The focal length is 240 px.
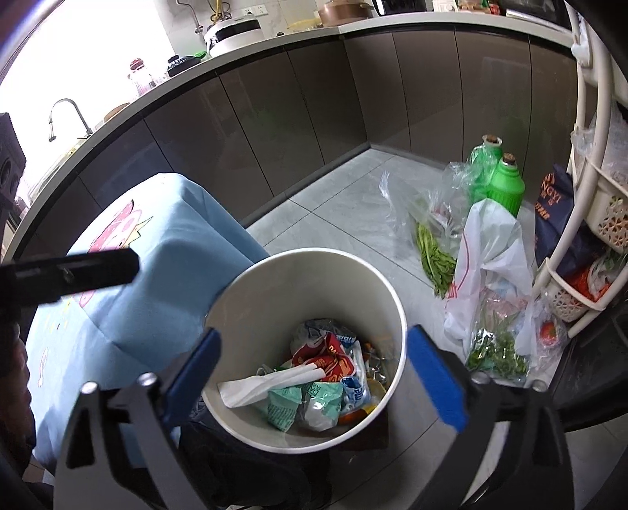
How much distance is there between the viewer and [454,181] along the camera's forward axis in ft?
1.88

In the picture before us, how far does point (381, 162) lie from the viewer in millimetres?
1202

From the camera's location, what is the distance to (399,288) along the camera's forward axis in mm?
707

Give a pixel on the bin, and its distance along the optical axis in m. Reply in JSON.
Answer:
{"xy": [274, 282], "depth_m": 0.271}

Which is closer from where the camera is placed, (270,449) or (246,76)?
(270,449)

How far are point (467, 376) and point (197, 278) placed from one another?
0.719ft

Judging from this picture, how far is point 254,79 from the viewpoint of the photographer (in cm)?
76.2

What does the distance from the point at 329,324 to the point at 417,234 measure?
0.58m

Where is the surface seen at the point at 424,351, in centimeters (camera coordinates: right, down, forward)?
(4.7, 3.8, 9.0)

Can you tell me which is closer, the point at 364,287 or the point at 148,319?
the point at 148,319

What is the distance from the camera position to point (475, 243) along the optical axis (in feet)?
1.66

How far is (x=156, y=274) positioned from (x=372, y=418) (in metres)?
0.19

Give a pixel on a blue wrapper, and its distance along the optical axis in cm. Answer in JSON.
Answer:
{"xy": [355, 392], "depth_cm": 21.7}

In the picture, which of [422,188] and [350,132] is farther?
[350,132]

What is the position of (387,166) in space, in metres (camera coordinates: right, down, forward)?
(0.379, -0.495, 1.158)

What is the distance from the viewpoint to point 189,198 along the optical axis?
0.26 m

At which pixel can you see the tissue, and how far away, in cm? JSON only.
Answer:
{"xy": [270, 382], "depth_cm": 20.1}

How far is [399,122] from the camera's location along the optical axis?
1.02 m

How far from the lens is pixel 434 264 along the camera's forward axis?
67.0 centimetres

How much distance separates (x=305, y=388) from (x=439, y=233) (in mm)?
662
